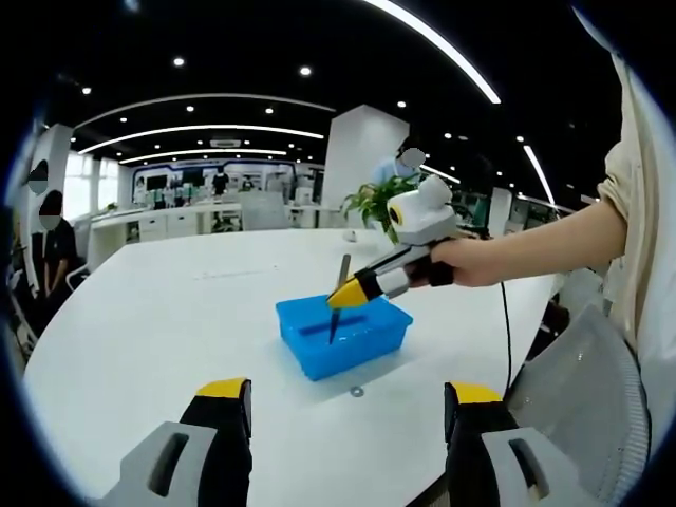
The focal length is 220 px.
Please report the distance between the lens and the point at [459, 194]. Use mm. 4206 mm
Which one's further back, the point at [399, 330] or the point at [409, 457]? the point at [399, 330]
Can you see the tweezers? yep
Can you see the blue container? yep
